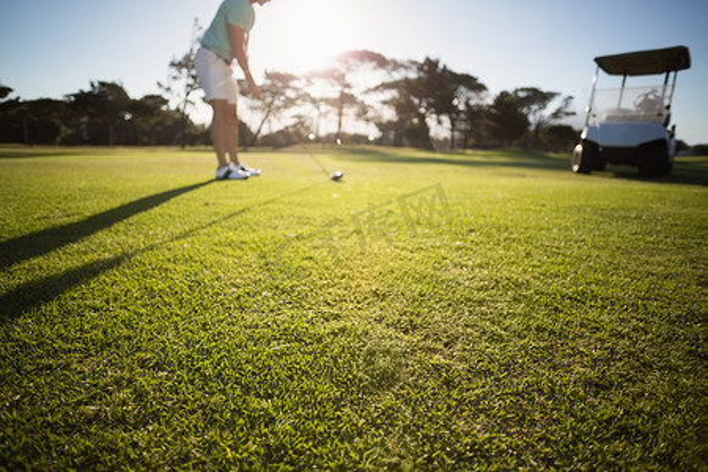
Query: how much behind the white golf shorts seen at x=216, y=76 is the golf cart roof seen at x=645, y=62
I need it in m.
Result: 2.13 metres.
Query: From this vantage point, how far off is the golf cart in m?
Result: 4.63 metres.
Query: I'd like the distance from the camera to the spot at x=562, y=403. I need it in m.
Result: 1.06 metres.
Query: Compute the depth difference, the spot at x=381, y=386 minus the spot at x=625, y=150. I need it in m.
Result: -3.13 metres.
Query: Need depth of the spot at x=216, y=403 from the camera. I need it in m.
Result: 1.03 metres.
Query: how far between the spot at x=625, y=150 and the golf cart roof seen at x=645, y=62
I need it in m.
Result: 1.54 metres.
